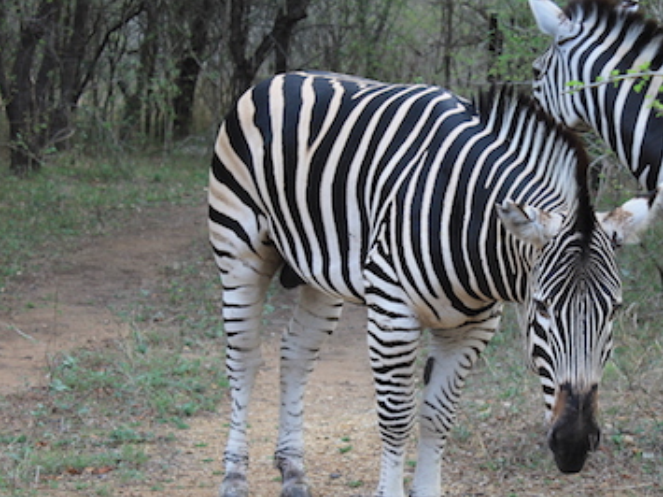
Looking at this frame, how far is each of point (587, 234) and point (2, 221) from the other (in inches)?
433

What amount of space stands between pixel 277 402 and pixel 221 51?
1513 cm

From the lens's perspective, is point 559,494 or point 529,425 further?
point 529,425

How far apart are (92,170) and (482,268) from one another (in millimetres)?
14890

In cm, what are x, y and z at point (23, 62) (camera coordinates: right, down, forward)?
(-460, -279, 1771)

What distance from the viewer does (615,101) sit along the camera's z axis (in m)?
6.37

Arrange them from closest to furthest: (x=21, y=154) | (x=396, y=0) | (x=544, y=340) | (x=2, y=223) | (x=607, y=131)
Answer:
1. (x=544, y=340)
2. (x=607, y=131)
3. (x=2, y=223)
4. (x=21, y=154)
5. (x=396, y=0)

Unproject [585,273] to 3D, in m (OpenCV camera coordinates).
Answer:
(0.95, 0.09, 4.25)

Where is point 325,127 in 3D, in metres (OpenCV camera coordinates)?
(-0.03, -0.59, 5.61)

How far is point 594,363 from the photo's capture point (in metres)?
4.20

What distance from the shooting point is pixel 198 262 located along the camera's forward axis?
13045 mm

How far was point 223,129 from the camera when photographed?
5991 mm

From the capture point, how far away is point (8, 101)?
59.0 feet

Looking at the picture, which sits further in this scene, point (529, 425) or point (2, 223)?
point (2, 223)

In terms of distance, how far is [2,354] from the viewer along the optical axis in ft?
30.0

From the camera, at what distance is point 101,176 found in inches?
737

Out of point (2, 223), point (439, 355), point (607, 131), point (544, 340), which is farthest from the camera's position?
point (2, 223)

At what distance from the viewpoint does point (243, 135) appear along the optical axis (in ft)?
19.3

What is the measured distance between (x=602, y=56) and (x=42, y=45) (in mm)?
16094

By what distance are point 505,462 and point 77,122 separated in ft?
51.4

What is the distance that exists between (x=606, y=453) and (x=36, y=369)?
4364 millimetres

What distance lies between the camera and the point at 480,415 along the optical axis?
7.25 metres

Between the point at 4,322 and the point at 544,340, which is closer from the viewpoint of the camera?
the point at 544,340
